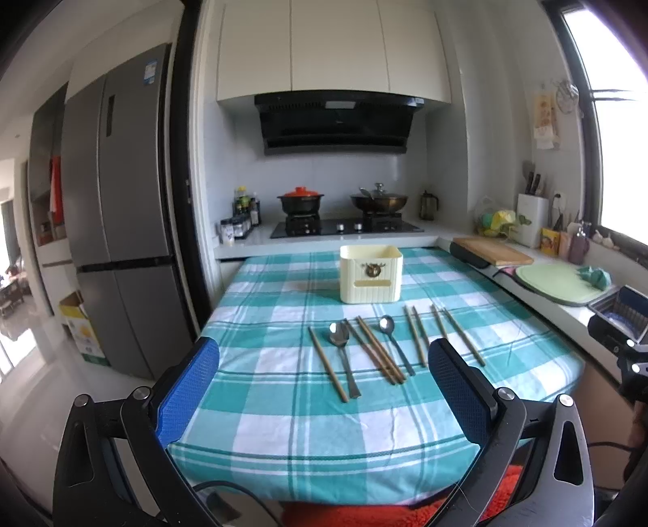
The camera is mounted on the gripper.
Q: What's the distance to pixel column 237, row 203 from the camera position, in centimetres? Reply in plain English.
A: Pixel column 237, row 203 sits about 138 centimetres away.
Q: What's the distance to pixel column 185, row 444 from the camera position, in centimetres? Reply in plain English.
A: Pixel column 185, row 444 sits about 25 centimetres away.
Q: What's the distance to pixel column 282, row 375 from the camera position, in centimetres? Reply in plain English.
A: Pixel column 282, row 375 sits about 41 centimetres away.
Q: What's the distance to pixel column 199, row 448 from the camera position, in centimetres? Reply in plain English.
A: Pixel column 199, row 448 sits about 25 centimetres away.
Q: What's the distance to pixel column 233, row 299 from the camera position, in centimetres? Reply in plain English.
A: Pixel column 233, row 299 sits about 70 centimetres away.
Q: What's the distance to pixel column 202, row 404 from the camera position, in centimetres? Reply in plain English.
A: Pixel column 202, row 404 sits about 33 centimetres away.
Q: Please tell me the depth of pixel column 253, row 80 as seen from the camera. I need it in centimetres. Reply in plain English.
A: Around 96 centimetres.
